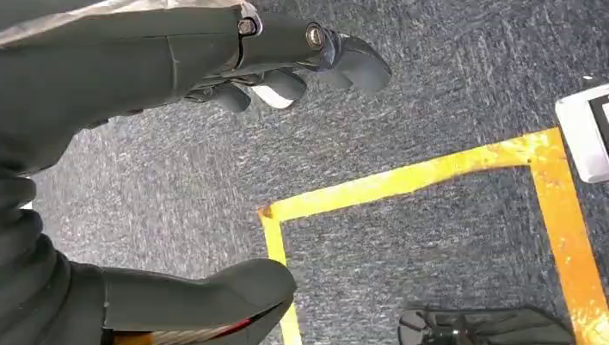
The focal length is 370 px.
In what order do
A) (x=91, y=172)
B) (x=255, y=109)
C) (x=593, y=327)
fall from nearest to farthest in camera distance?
(x=593, y=327), (x=255, y=109), (x=91, y=172)

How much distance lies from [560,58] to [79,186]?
1.305 m

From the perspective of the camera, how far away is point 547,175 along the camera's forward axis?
0.519 metres

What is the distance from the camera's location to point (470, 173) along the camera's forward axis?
1.878 feet

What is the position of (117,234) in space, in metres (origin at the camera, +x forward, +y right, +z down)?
(1.061, -0.551, 0.183)

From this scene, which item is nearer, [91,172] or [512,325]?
[512,325]

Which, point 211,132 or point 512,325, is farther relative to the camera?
point 211,132

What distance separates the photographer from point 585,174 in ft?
1.626

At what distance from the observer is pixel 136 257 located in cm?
100.6

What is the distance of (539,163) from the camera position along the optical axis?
525mm

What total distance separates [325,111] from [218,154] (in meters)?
0.291

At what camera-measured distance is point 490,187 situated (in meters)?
0.556

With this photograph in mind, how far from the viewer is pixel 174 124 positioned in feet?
3.125

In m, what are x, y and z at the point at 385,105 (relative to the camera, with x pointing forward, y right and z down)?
(0.648, 0.141, -0.117)

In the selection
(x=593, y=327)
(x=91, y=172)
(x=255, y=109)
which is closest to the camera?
(x=593, y=327)

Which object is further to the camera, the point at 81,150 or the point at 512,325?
the point at 81,150

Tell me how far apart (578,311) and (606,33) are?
0.369 metres

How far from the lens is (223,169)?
2.783ft

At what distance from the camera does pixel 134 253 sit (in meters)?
1.013

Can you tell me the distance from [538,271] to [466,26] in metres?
0.380

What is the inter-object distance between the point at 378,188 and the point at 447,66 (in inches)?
9.00

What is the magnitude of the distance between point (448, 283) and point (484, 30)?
0.394 m

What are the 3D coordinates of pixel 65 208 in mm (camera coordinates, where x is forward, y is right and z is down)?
(1232, -823, 125)
